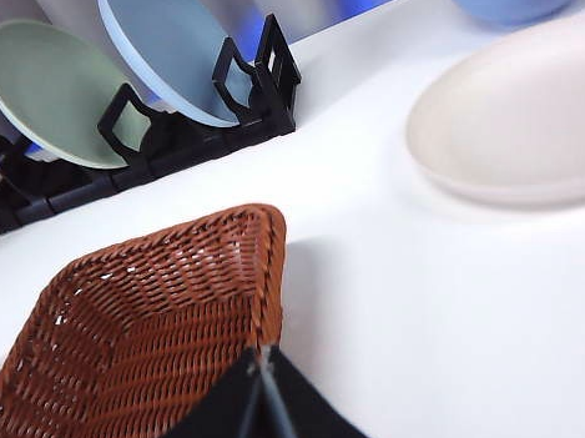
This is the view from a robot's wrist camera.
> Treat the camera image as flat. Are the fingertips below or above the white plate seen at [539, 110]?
Below.
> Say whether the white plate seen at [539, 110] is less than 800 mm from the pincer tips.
Yep.
